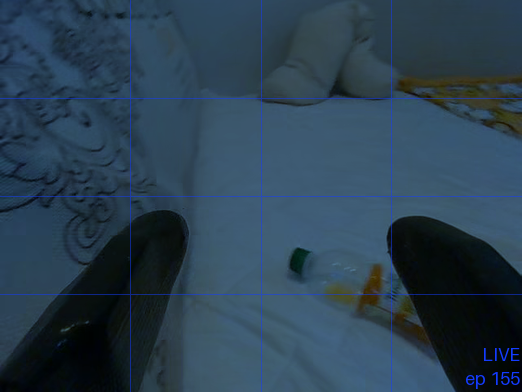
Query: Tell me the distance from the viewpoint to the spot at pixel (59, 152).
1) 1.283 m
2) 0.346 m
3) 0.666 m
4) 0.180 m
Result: 4) 0.180 m
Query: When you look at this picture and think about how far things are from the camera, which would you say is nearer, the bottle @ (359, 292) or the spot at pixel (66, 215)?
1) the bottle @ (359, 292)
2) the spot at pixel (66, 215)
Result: 2) the spot at pixel (66, 215)
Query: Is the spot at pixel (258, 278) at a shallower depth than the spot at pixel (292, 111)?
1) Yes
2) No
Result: 1) Yes
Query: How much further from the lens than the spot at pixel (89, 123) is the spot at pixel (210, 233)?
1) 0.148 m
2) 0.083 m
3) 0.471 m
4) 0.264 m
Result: 4) 0.264 m
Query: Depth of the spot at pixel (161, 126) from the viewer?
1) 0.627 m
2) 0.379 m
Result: 2) 0.379 m
